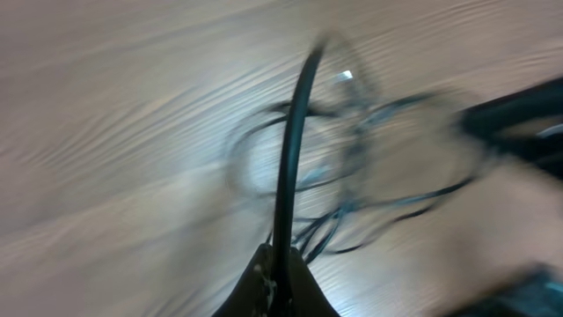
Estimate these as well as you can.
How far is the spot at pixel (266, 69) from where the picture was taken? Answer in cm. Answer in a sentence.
That's 45.6 cm.

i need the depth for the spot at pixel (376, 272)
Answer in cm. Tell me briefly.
45.9 cm.

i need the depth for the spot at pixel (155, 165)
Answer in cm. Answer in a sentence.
It's 41.8 cm away.

